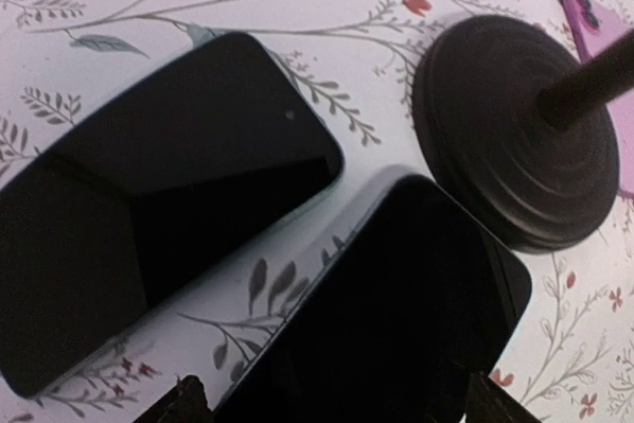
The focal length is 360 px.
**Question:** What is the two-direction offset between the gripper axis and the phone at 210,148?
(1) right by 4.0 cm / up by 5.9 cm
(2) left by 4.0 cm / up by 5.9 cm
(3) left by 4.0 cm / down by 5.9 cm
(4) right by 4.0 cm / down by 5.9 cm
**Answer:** (2)

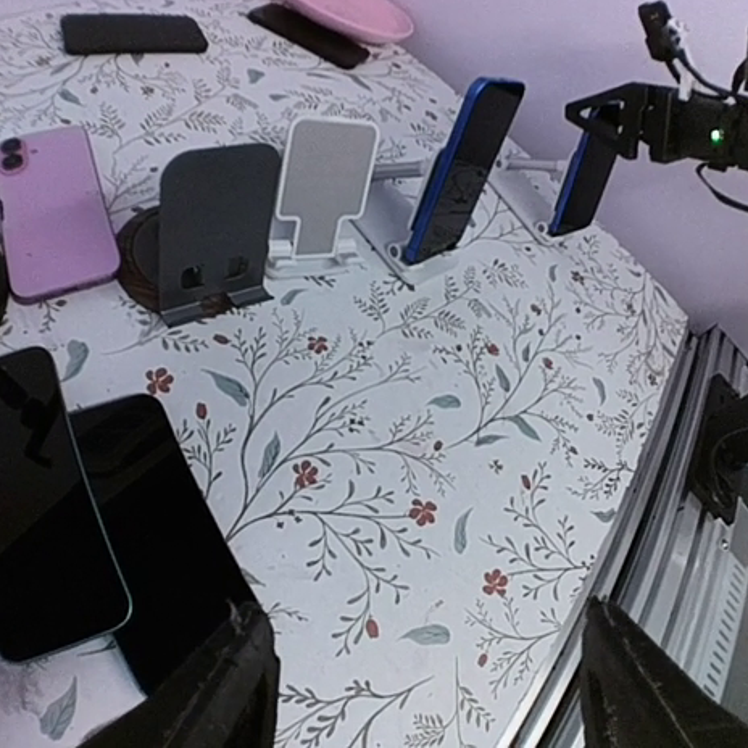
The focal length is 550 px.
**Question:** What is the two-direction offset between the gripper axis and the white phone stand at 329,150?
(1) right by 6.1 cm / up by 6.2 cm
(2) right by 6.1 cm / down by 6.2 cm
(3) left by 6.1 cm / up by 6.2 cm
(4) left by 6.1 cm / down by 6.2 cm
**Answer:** (3)

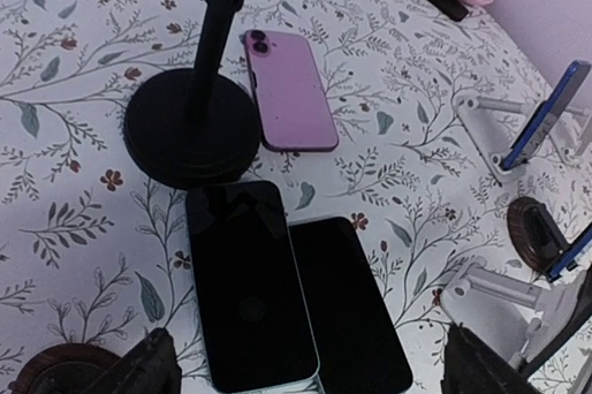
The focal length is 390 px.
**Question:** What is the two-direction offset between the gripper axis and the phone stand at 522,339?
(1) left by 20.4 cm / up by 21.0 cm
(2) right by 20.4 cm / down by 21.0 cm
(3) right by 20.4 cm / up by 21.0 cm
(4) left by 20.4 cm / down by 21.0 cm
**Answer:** (2)

